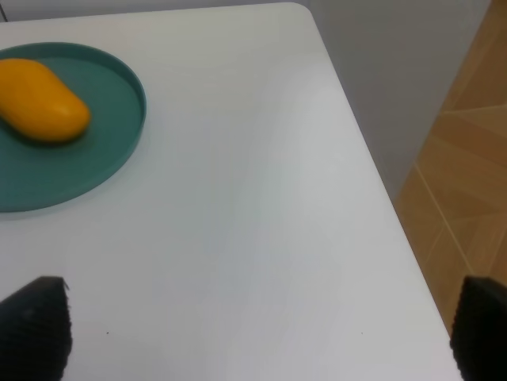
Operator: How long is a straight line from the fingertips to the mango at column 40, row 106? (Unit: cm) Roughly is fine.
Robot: Approx. 41 centimeters
